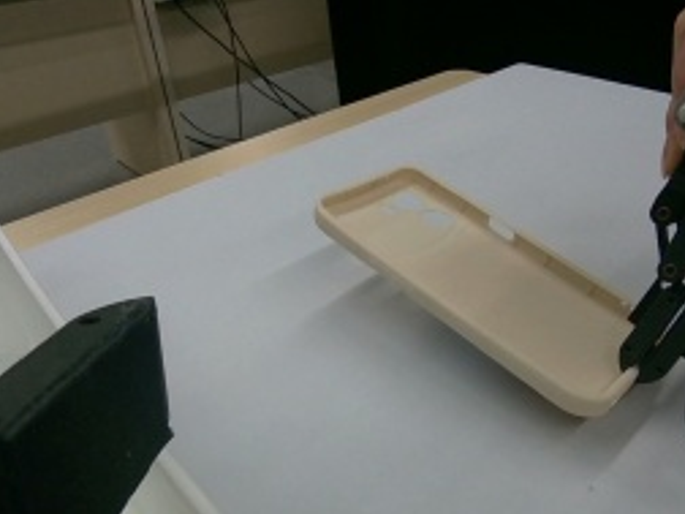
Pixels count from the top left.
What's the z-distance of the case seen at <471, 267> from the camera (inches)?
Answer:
11.6
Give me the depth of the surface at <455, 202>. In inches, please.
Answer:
12.9
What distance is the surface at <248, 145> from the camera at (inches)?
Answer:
23.0
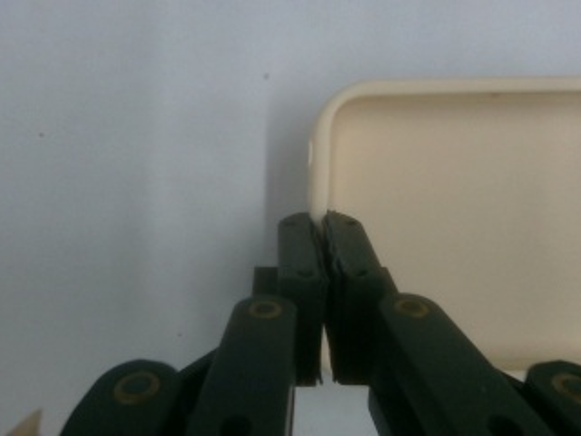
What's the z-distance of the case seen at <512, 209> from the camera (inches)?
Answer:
4.0
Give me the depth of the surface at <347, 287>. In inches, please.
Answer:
2.8
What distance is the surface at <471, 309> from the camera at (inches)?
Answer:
4.1
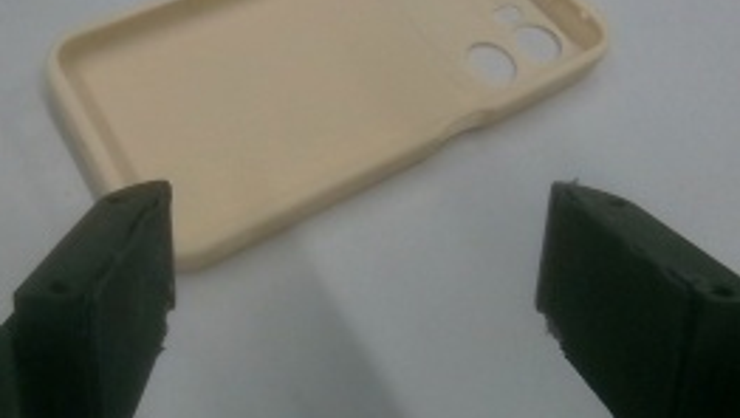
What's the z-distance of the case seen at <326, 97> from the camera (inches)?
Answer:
7.5
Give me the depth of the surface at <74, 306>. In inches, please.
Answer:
2.5
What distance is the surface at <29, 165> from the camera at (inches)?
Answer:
6.3
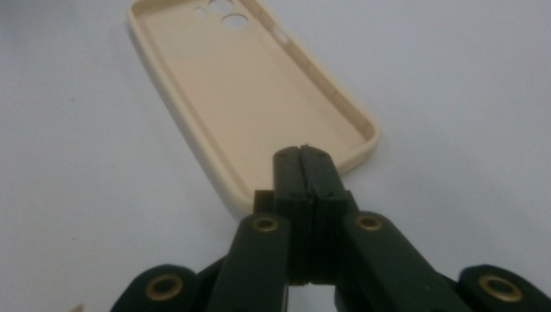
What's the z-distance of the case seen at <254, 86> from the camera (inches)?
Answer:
7.2
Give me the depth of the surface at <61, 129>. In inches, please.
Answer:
6.4
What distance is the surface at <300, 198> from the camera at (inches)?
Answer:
3.0
